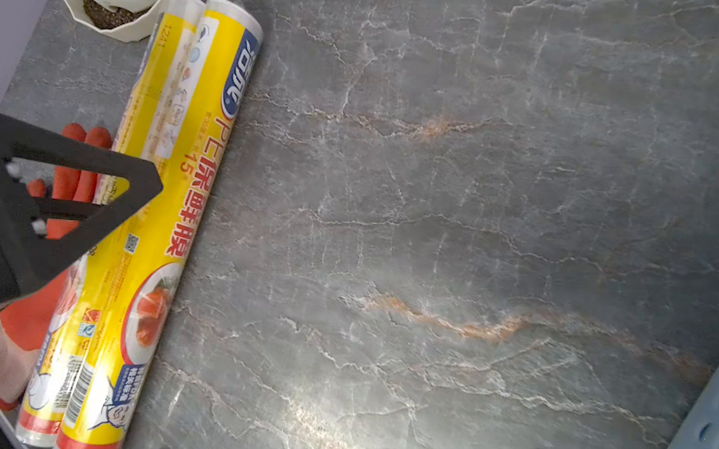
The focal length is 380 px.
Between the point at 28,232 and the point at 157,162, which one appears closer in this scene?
the point at 28,232

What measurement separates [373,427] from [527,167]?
157 millimetres

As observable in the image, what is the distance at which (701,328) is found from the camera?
17.5 centimetres

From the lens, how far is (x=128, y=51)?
13.10 inches

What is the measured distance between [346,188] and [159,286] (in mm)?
136

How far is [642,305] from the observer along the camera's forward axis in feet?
0.603

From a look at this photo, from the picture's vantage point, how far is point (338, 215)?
24.1cm

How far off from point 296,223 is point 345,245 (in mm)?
38

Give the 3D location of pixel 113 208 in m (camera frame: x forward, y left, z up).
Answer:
(0.170, 0.112, 0.006)

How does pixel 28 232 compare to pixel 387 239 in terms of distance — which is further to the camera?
pixel 387 239

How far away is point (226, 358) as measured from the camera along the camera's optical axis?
0.245 m

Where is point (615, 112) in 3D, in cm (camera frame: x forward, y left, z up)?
(20.7, -12.9, 5.2)

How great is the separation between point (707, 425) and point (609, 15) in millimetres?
189

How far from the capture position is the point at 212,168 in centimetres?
25.9

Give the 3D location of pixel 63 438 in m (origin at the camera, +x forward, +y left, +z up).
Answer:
(0.228, 0.191, -0.129)

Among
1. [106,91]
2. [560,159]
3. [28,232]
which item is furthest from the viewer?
[106,91]

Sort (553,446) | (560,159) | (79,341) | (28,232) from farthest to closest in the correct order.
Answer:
(79,341)
(560,159)
(553,446)
(28,232)

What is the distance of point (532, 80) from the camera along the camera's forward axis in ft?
0.731

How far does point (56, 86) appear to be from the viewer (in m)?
0.355

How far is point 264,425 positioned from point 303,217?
4.92 inches

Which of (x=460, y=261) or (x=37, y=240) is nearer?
(x=37, y=240)

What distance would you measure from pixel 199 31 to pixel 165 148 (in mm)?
75

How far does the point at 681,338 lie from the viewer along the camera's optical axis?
0.580ft
